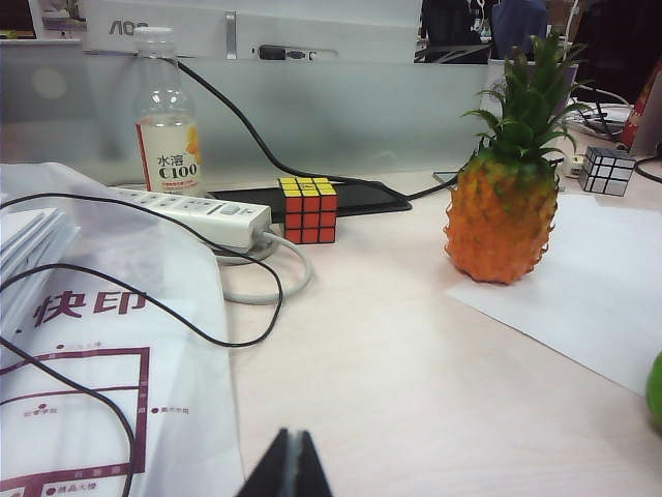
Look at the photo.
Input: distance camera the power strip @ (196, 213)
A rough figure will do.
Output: roughly 47 cm
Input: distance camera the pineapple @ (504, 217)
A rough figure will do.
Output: roughly 43 cm
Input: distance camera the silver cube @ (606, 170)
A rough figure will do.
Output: roughly 72 cm
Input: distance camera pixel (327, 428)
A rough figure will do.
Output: roughly 30 cm
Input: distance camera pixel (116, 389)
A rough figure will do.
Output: roughly 28 cm
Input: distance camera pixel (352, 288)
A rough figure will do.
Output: roughly 45 cm
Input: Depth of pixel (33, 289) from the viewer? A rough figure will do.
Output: roughly 32 cm
